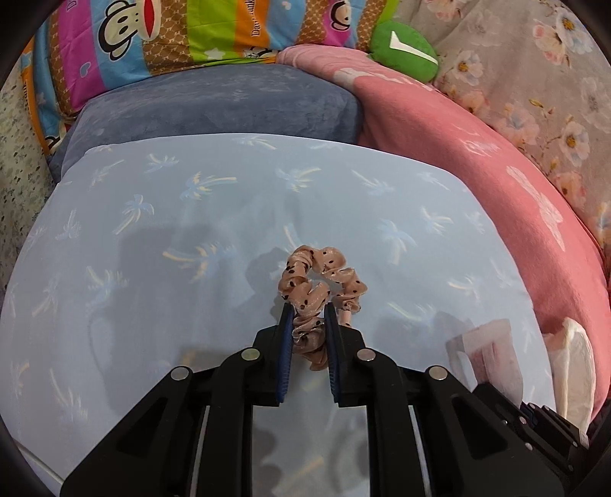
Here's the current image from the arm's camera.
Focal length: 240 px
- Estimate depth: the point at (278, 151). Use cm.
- Around 25.9 centimeters
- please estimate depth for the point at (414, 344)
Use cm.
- Around 15.4 centimeters
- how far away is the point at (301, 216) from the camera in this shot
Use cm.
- Around 20.3 centimeters
